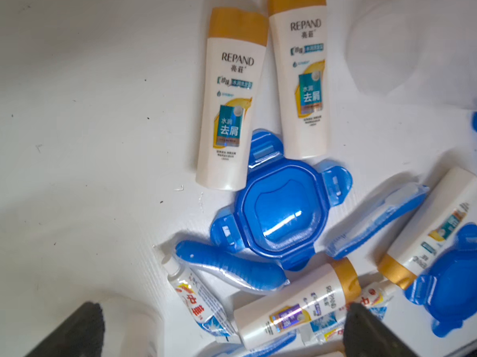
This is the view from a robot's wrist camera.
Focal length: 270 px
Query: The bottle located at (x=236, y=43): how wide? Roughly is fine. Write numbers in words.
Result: Four centimetres
